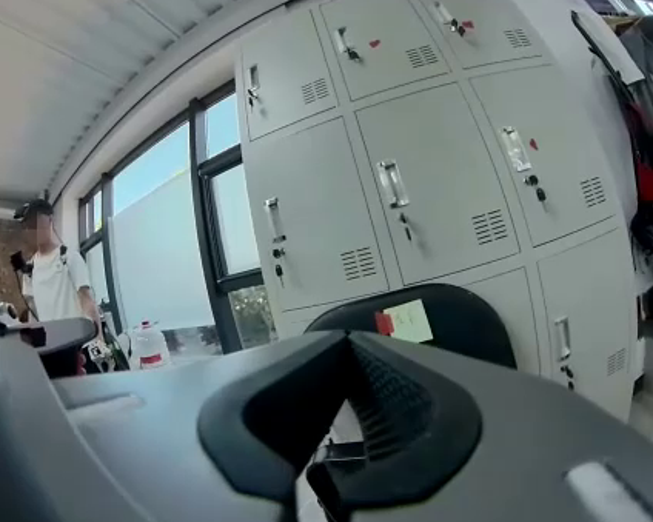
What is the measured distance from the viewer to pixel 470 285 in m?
0.425

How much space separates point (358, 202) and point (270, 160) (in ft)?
0.821

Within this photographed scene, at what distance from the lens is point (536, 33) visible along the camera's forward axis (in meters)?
0.281

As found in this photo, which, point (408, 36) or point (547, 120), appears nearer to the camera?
point (547, 120)

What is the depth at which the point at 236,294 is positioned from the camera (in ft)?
5.107

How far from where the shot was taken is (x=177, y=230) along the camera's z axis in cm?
168.4

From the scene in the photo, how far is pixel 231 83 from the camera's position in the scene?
145.6 cm

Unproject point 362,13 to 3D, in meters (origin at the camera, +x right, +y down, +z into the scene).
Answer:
(0.086, -0.690, 0.425)

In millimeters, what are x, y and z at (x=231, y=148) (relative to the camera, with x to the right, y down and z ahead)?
(-672, -751, 1439)

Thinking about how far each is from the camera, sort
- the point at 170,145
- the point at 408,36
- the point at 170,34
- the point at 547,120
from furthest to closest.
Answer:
the point at 170,145
the point at 170,34
the point at 408,36
the point at 547,120

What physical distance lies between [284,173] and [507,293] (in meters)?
0.567

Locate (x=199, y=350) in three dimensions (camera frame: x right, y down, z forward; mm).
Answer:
(-979, 711, 1706)

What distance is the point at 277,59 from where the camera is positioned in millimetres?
514

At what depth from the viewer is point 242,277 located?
149.0 centimetres

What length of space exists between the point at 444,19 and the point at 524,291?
71.5cm

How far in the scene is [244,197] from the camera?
1.464 meters

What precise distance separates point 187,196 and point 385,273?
1747 mm

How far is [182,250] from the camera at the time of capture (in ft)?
5.497

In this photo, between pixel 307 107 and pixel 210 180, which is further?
pixel 210 180

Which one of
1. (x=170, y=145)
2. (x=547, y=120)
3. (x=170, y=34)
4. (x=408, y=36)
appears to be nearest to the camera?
(x=547, y=120)

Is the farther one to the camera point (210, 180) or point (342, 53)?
point (210, 180)

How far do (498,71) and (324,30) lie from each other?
1.612 feet

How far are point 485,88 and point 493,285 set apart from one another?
44.7 centimetres
